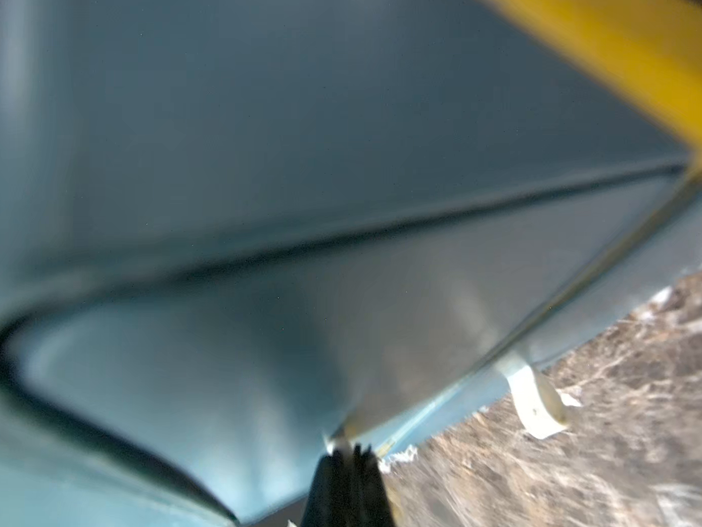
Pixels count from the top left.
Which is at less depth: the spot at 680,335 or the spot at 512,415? spot at 680,335
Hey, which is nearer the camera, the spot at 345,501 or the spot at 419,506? spot at 345,501
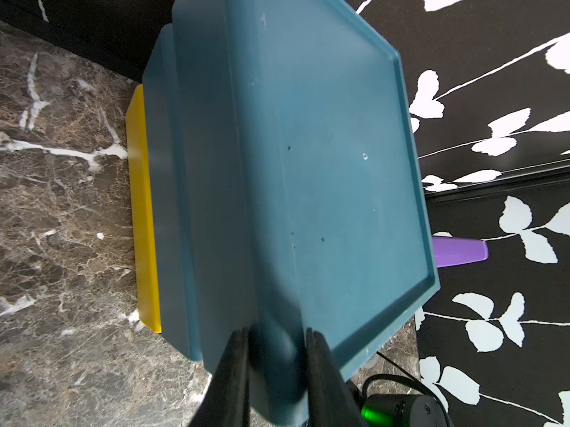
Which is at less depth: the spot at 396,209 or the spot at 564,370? spot at 396,209
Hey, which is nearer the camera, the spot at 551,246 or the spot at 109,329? spot at 109,329
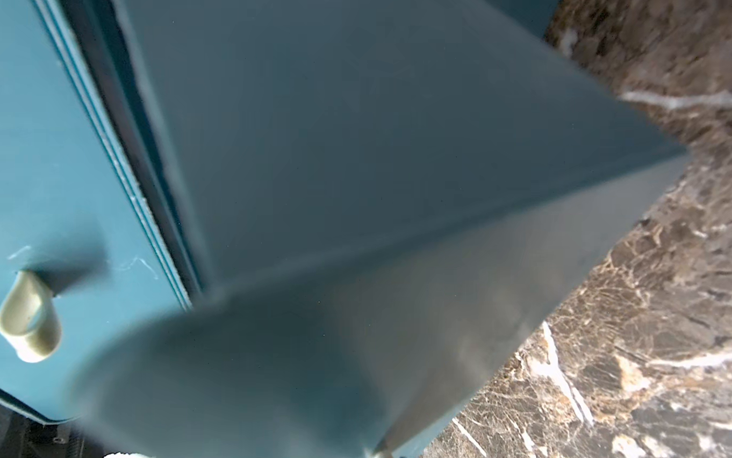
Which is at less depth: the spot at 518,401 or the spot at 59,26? spot at 59,26
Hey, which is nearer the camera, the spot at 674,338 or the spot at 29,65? spot at 29,65
